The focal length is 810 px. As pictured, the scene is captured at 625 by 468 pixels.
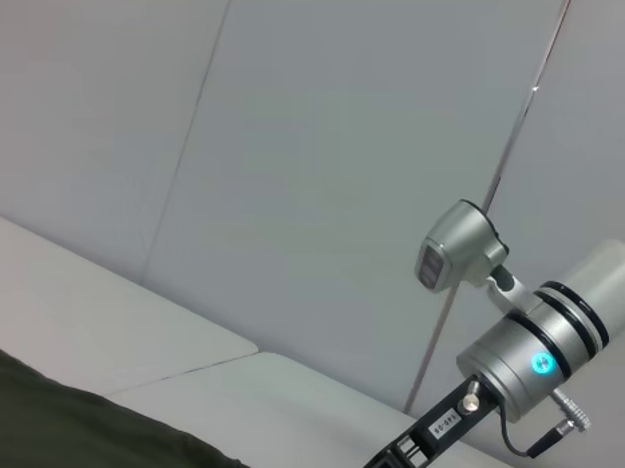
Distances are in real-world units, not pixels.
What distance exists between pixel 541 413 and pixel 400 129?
338 millimetres

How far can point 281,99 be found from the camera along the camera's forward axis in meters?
0.96

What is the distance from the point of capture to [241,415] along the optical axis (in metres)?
0.73

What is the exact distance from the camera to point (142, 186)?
103.2 centimetres

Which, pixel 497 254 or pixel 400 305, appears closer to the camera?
pixel 497 254

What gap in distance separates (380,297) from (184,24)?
41.5 cm

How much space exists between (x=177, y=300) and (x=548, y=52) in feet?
1.69

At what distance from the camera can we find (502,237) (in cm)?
87.4

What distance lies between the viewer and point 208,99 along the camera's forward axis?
1.00 metres

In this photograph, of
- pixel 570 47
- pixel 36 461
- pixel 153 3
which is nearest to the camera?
pixel 36 461

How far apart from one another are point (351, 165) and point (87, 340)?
0.35 metres

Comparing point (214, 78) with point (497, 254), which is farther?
point (214, 78)

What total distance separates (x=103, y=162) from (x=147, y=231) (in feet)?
0.37

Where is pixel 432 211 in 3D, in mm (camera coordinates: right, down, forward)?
(131, -24, 900)

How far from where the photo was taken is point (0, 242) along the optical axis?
3.263ft

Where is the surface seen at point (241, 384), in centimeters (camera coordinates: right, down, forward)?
(-7.1, 15.0, 80.9)

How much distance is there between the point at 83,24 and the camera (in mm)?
1056

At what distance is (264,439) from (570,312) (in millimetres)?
283

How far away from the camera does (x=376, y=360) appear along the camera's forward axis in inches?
36.32

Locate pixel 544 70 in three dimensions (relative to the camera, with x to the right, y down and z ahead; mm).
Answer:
(237, -169, 857)

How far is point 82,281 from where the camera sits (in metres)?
0.95

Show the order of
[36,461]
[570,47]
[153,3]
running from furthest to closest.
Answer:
[153,3]
[570,47]
[36,461]

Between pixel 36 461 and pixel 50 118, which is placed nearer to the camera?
pixel 36 461
